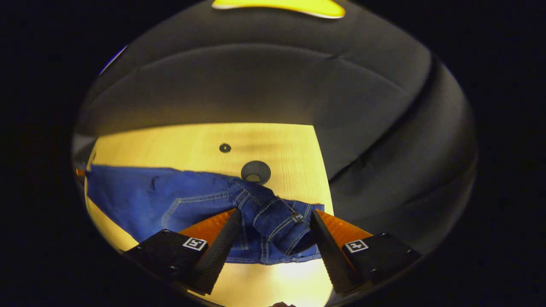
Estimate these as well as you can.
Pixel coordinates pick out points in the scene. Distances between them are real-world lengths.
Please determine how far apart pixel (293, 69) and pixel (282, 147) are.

Measured in 3D, the distance from pixel (293, 69) to pixel (282, 147) is 20.1 cm.

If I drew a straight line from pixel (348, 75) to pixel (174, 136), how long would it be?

The vector from pixel (348, 75) to pixel (174, 136) has a length of 45.4 cm.

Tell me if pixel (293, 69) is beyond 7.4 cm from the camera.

yes

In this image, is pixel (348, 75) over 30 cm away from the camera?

no

